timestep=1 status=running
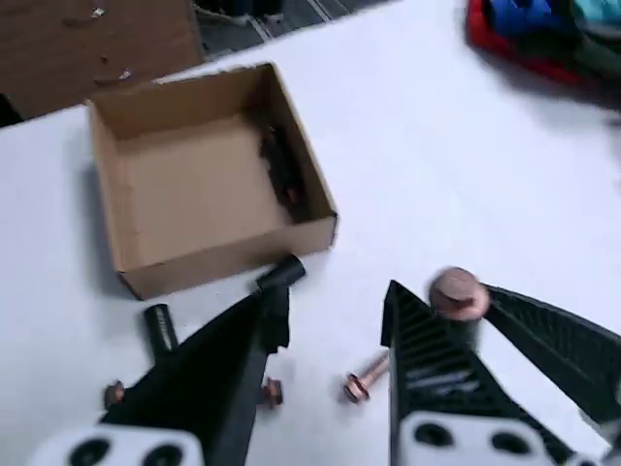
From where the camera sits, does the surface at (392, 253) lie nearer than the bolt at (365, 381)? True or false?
false

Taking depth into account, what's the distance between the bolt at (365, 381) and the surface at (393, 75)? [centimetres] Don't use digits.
thirty centimetres

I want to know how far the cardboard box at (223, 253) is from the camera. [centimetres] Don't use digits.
thirty centimetres

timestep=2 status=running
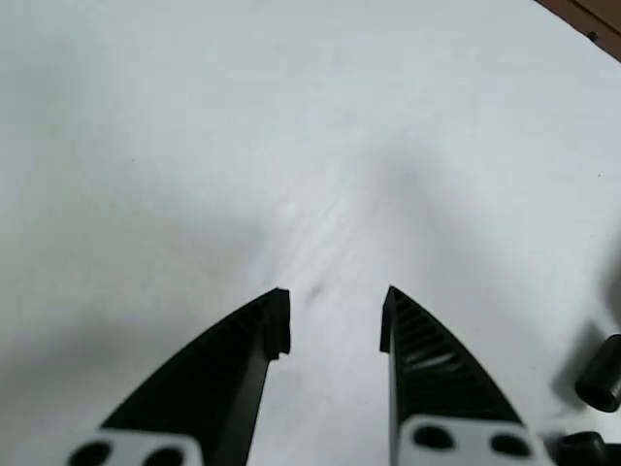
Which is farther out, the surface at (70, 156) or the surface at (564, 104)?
the surface at (564, 104)

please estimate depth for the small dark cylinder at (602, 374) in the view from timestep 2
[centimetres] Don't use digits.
nineteen centimetres

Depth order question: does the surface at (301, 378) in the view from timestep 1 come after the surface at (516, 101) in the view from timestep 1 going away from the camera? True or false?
false

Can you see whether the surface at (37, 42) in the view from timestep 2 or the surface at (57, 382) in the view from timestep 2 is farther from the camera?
the surface at (37, 42) in the view from timestep 2

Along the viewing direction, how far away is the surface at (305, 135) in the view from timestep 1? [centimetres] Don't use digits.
thirty-three centimetres

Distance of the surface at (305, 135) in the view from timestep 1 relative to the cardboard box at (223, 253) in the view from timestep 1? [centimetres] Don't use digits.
eleven centimetres

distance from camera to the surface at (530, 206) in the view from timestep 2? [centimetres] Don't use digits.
twenty-four centimetres

